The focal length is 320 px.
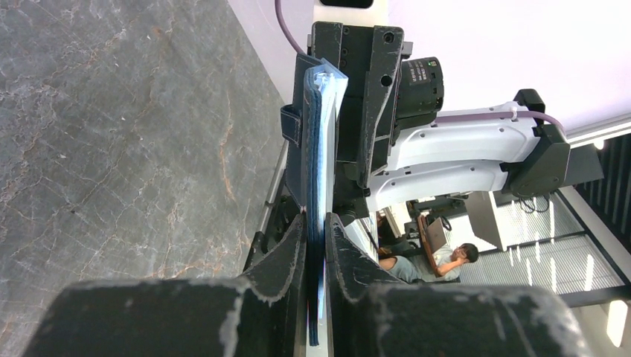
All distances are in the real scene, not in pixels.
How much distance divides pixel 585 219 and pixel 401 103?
480.1cm

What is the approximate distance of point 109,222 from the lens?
10.14 inches

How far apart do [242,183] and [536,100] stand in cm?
39.6

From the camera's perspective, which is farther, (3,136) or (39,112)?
(39,112)

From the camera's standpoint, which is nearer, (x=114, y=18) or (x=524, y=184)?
(x=114, y=18)

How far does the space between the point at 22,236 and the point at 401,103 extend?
0.313 meters

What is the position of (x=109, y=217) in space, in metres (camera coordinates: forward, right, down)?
(0.260, -0.172, 0.031)

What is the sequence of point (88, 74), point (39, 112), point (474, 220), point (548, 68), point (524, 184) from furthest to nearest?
point (474, 220) → point (548, 68) → point (524, 184) → point (88, 74) → point (39, 112)

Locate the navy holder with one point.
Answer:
(311, 149)

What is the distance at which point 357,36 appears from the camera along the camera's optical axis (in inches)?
9.09

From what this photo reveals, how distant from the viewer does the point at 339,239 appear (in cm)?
10.9

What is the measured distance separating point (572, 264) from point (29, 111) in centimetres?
494.9

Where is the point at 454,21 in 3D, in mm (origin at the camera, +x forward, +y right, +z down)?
(607, 254, -301)

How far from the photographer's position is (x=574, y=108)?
2.326ft

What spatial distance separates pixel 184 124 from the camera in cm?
37.6

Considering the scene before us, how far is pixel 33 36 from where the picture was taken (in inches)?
9.65

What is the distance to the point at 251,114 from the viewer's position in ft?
1.789

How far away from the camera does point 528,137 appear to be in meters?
0.372
